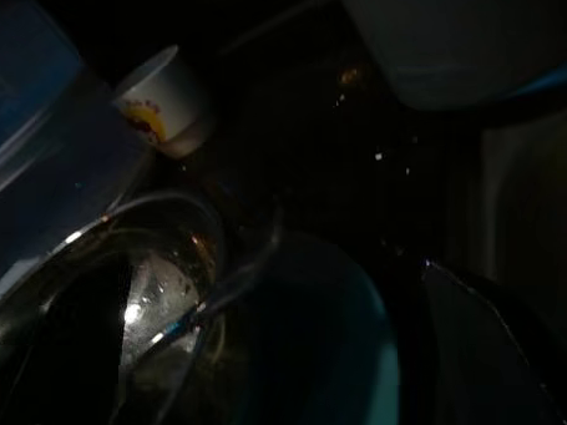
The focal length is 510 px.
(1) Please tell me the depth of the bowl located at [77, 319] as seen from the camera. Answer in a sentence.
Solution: In this image, the depth of the bowl located at [77, 319] is roughly 8.1 cm.
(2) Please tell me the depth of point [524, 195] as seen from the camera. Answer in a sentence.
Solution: In this image, the depth of point [524, 195] is roughly 28.8 cm.
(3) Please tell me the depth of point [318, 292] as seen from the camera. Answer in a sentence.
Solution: In this image, the depth of point [318, 292] is roughly 21.6 cm.
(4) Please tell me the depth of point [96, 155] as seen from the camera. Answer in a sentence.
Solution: In this image, the depth of point [96, 155] is roughly 46.3 cm.
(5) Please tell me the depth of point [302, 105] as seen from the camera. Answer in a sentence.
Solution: In this image, the depth of point [302, 105] is roughly 42.0 cm.
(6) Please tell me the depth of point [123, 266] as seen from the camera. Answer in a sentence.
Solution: In this image, the depth of point [123, 266] is roughly 9.9 cm.
